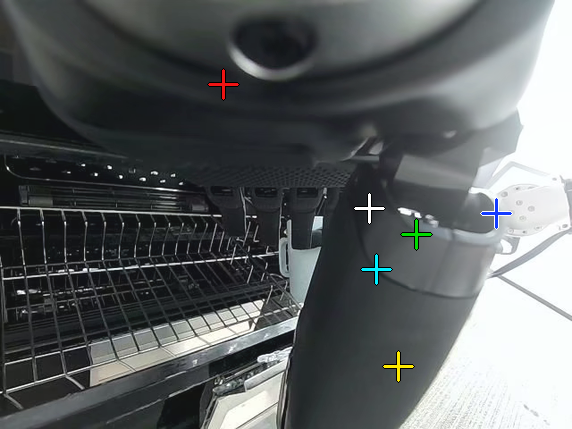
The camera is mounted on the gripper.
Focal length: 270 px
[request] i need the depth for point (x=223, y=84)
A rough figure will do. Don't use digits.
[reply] five centimetres
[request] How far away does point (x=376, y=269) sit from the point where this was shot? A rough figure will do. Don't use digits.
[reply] seven centimetres
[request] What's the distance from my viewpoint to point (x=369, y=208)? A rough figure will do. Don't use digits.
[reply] seven centimetres
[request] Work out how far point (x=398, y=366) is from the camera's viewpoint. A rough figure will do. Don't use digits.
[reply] seven centimetres
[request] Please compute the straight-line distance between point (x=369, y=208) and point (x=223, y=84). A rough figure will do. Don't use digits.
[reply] four centimetres
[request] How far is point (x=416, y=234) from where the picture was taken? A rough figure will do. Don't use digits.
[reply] six centimetres
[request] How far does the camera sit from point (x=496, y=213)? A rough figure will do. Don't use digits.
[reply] seven centimetres
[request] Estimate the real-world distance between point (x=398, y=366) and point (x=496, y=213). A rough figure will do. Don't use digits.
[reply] five centimetres
